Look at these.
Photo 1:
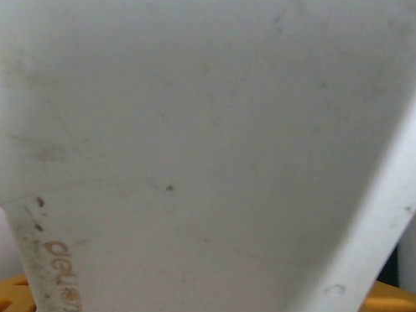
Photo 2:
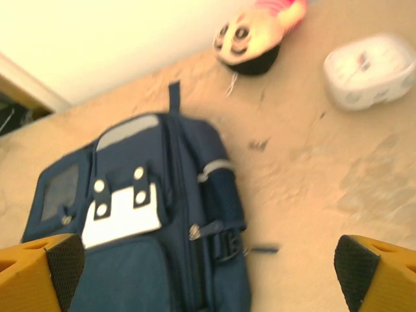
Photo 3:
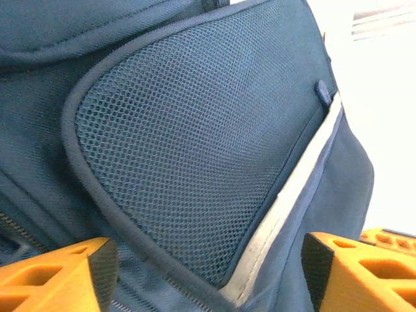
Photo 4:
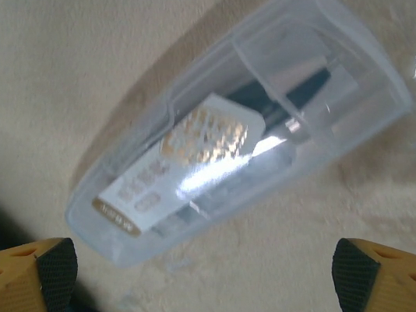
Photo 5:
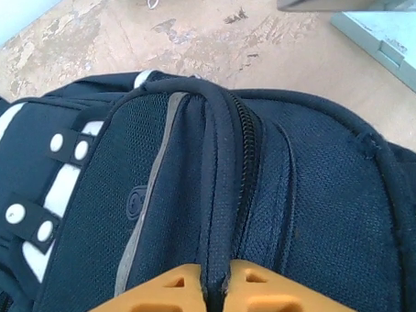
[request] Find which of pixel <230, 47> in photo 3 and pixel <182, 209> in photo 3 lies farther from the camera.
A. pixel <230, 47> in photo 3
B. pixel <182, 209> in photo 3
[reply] A
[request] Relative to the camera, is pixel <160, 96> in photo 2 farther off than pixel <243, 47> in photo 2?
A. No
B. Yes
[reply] B
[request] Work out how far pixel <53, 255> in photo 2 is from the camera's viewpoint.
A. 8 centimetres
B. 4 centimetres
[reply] A
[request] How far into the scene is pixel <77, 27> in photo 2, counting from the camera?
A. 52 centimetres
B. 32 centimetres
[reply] A
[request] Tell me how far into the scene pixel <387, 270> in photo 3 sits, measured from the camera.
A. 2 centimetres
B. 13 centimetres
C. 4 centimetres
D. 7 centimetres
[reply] D
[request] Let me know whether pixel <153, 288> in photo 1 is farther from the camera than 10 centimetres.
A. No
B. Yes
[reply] A
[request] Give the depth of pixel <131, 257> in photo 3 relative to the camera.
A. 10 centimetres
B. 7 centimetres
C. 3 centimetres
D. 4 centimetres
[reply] A
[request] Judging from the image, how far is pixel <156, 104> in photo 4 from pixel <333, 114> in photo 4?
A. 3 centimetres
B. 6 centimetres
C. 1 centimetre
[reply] B
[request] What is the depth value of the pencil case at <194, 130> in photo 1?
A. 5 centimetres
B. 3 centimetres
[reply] A
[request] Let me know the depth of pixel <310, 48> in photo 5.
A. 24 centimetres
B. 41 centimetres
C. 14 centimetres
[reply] B
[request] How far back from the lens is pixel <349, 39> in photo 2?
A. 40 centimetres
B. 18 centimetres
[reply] A
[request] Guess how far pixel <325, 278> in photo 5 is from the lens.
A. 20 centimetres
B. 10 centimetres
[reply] B
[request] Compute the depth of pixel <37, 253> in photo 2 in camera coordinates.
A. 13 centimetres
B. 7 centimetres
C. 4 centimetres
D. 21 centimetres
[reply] B
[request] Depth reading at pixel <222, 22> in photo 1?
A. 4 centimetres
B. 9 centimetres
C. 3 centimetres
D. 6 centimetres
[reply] A
